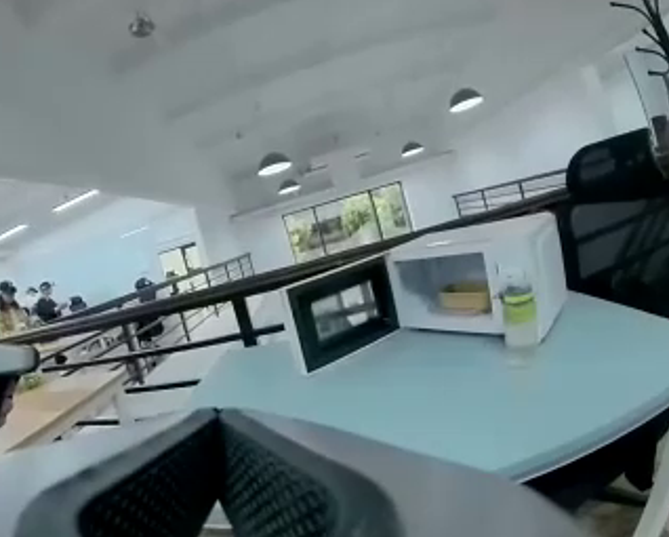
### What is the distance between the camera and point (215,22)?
8.7 feet

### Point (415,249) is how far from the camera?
3.0 feet

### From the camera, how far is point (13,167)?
4.9 feet

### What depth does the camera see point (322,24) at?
11.2 feet

